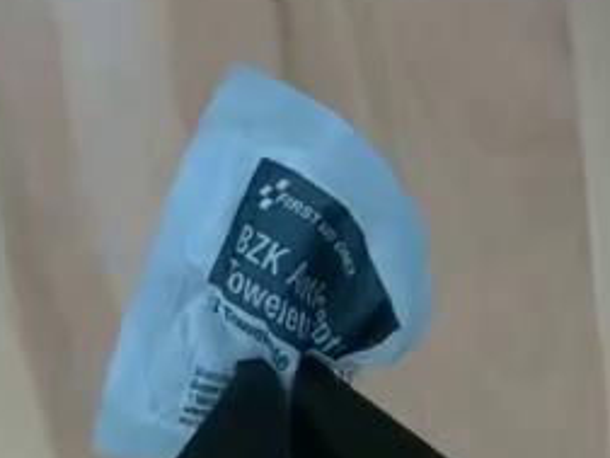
**Question:** how much further back is the spot at column 482, row 262 compared to the spot at column 284, row 115
Give it in cm. Digits only.
**Answer:** 6.9

**Question:** How far back from the lens is the spot at column 482, row 1? Give it in cm. Digits only.
**Answer:** 18.3

**Question:** Find the distance between the spot at column 603, row 64 and the camera. Give it in cm. Digits only.
**Answer:** 19.0

**Question:** If I'm looking through this camera, how far away is the spot at column 553, row 6? Give it in cm. Digits only.
**Answer:** 18.6

**Question:** What's the range from the camera to the spot at column 187, row 107? Give it in cm. Digits only.
**Answer:** 17.1

**Question:** How much is the distance from the spot at column 603, row 64 to the spot at column 187, row 107? Give it in cm. Digits only.
**Answer:** 9.6

**Question:** What's the depth of the spot at column 190, row 384 in this frame? Give it in cm. Digits only.
**Answer:** 11.2

